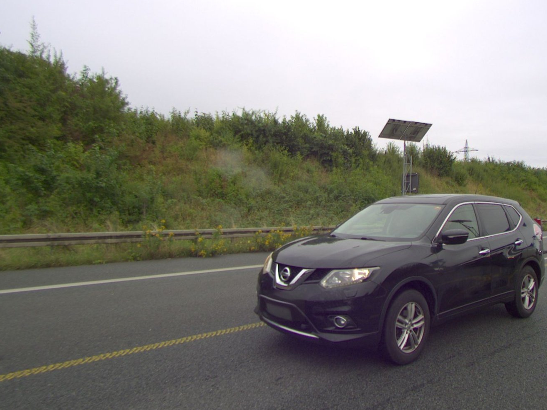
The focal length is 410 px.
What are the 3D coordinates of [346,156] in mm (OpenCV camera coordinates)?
(5441, -3442, 30006)

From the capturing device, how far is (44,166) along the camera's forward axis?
14980 mm

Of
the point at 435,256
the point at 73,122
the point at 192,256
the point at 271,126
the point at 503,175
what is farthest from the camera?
the point at 503,175

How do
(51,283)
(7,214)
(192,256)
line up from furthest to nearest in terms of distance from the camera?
(7,214)
(192,256)
(51,283)

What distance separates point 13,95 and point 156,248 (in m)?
10.2

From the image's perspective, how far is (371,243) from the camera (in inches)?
169

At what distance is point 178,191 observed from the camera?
18.6 meters

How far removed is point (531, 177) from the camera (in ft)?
157

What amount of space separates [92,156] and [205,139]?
8.63m

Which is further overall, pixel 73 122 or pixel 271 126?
pixel 271 126

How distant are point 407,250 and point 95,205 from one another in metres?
14.0

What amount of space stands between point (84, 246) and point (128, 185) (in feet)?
18.7

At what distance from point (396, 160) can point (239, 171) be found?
16904 mm

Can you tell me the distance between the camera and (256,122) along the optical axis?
25601mm

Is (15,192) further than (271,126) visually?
No

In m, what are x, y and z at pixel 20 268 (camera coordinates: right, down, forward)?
(-5.91, 1.43, 10.33)

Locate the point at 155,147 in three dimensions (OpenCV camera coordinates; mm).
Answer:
(-5482, -2577, 19994)

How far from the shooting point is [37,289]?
7669 mm

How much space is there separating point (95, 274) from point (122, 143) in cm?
890

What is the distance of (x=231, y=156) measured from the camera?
927 inches

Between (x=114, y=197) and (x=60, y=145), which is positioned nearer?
(x=114, y=197)

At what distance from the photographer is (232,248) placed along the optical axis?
13.6m

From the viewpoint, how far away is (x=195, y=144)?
22.4m
